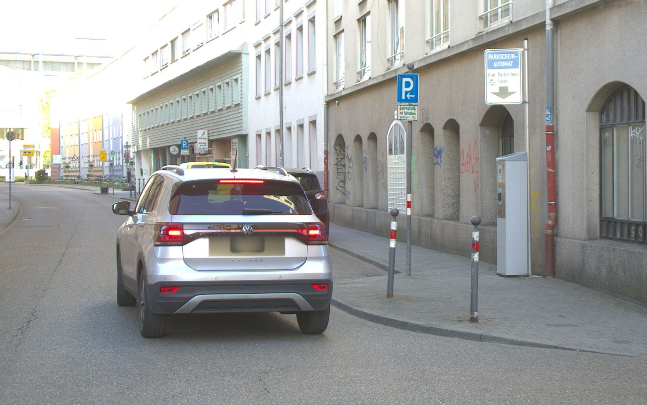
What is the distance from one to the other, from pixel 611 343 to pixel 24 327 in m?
5.56

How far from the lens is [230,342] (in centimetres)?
1023

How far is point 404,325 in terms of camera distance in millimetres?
11676

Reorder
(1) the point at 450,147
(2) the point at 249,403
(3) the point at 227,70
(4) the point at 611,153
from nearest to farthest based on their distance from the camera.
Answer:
1. (2) the point at 249,403
2. (4) the point at 611,153
3. (1) the point at 450,147
4. (3) the point at 227,70

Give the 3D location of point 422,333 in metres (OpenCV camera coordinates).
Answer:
(0.97, 1.28, 11.04)

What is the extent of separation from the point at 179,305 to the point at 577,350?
347 cm

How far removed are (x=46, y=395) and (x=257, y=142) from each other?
1668 inches

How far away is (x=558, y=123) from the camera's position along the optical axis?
1541 cm

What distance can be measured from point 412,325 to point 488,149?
7764 mm

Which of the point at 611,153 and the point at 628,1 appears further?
the point at 611,153

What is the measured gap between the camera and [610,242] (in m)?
13.9

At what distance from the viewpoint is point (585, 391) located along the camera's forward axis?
25.9 feet

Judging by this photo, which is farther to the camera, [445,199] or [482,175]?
[445,199]

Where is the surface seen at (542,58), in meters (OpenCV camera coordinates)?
(3.10, -1.95, 16.22)

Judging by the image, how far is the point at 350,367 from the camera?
8801mm

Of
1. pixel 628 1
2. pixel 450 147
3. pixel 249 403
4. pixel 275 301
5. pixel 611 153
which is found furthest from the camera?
pixel 450 147

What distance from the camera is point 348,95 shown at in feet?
103

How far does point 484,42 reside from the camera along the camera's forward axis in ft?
61.1

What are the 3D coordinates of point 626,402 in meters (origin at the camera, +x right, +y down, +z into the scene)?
(1.99, 1.32, 7.53)

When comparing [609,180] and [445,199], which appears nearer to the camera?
[609,180]

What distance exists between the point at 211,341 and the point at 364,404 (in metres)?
3.01

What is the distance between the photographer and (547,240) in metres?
16.0

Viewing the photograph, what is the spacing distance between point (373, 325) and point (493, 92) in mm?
5129
